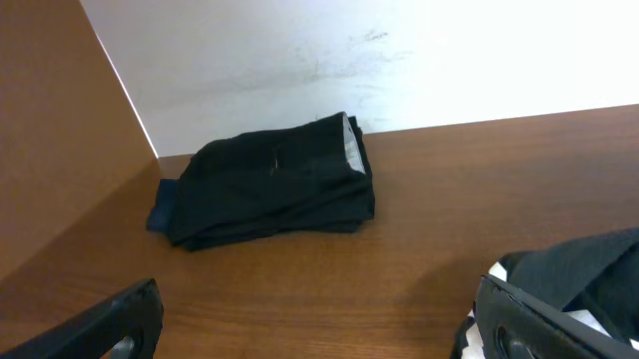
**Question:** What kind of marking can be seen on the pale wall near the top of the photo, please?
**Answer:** A faint grey smudge or scuff

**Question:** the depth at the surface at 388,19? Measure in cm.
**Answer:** 52.5

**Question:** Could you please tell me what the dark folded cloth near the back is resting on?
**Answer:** A brown wooden surface

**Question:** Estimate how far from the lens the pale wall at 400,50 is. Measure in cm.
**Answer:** 54.7

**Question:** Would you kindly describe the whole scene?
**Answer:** A brown wooden surface with a raised side on the left sits against a pale wall. A dark folded cloth lies near the back, and another dark fabric item with white parts is at the lower right. Dark gripper fingers show at the bottom corners.

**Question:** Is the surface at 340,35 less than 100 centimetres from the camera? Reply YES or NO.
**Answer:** YES

